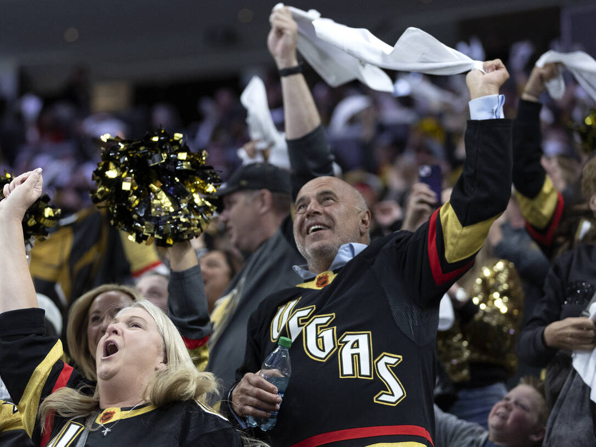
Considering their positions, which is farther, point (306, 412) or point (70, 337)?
point (70, 337)

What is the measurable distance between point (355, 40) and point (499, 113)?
5.43ft

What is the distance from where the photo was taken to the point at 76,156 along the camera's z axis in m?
23.7

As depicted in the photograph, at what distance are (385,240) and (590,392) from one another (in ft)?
3.34

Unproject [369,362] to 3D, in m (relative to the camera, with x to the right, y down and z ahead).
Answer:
(0.26, 0.50, 5.71)

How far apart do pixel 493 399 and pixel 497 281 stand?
65 cm

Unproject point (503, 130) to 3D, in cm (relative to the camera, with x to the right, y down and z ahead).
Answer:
(70, -32, 546)

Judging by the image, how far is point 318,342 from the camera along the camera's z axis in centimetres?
595

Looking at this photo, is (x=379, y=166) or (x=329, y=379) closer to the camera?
(x=329, y=379)

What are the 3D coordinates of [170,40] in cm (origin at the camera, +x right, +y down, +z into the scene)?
(-255, -364, 3183)

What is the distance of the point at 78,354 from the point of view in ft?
23.2

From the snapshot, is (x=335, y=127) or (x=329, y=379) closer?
(x=329, y=379)

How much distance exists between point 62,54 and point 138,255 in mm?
21442

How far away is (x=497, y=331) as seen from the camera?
859cm

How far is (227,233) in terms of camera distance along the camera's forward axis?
10164mm

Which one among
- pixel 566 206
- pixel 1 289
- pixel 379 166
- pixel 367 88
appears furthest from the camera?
pixel 367 88

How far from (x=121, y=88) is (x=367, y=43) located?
26.0 m

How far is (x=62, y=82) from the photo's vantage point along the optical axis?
31487 millimetres

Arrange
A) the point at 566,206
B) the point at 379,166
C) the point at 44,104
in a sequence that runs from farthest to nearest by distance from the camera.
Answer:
the point at 44,104 → the point at 379,166 → the point at 566,206

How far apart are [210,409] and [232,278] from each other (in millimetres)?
4611

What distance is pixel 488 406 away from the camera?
8.61m

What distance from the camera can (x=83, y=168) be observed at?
2127 centimetres

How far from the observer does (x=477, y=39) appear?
2408cm
